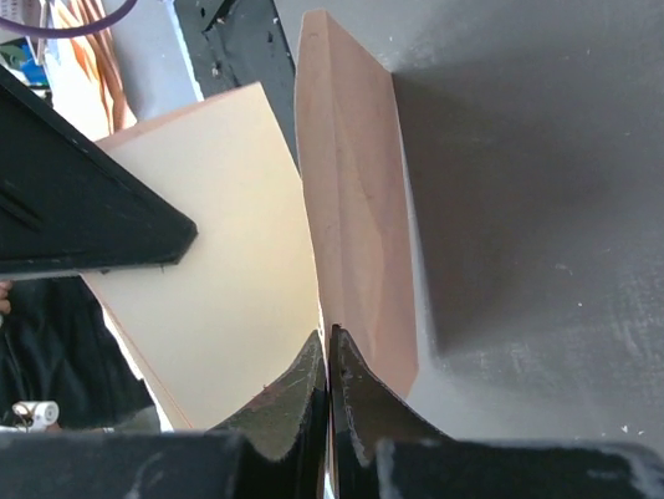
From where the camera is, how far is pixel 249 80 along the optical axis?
13.46 inches

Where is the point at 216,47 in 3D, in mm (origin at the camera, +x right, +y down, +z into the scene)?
(-83, -146, 361)

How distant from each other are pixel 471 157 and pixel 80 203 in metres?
0.166

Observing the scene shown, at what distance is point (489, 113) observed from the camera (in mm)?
211

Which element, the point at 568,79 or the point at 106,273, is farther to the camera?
the point at 568,79

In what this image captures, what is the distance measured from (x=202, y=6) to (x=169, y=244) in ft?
0.932

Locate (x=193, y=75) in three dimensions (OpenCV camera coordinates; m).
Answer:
(-0.111, -0.139, 0.398)

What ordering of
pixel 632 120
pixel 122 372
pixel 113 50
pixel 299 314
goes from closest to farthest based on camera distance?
pixel 299 314 < pixel 632 120 < pixel 113 50 < pixel 122 372

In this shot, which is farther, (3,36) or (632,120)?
(3,36)

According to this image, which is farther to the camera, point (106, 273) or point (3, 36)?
point (3, 36)

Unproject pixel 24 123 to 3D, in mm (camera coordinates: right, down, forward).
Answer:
(-70, -29, 114)

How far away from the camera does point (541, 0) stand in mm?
184

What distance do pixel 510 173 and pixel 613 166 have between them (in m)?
0.042

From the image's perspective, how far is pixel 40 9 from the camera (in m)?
0.688

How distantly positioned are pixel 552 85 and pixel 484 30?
0.128 feet

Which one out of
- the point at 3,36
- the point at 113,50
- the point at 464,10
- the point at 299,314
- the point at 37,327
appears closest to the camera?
the point at 299,314

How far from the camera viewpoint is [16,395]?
0.815 metres

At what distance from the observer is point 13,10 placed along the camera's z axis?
72.7 centimetres

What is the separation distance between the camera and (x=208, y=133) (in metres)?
0.145

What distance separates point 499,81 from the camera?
0.204 m

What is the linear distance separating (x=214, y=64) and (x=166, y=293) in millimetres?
276

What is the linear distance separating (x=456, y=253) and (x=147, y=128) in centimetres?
15.9

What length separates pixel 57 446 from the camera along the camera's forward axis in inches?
1.30
